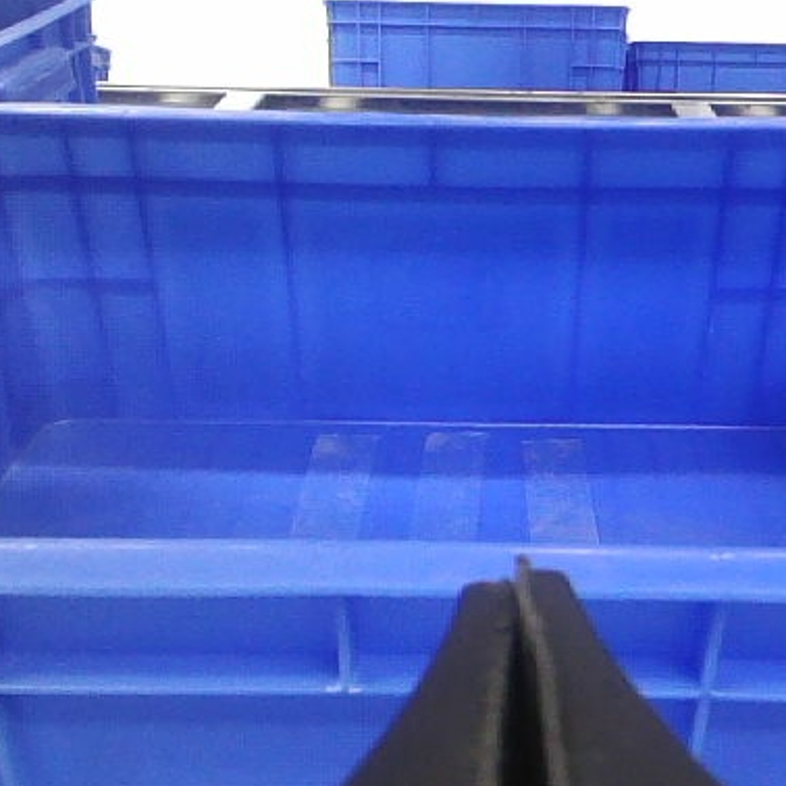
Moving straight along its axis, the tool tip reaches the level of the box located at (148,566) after 5.5 cm.
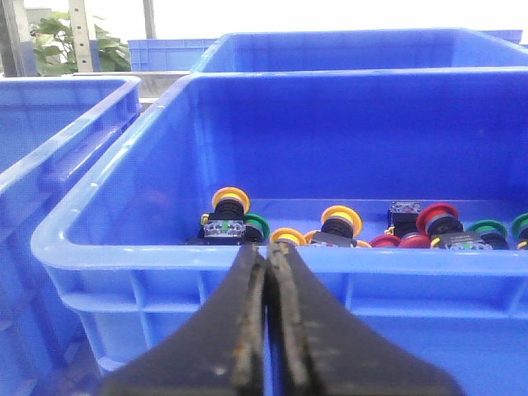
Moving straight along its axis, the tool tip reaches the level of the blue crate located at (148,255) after 5.6 cm.
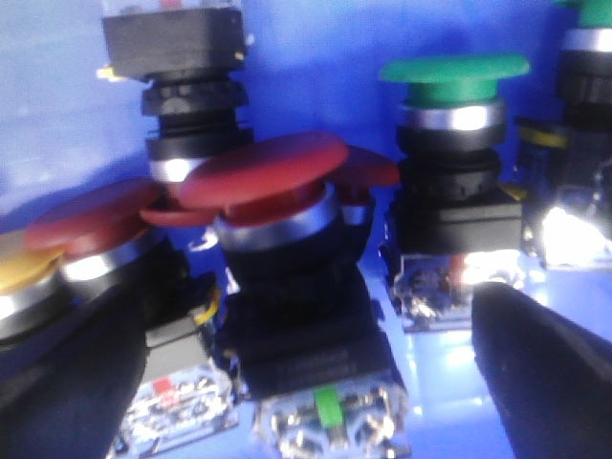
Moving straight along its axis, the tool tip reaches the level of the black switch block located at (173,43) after 2.5 cm.
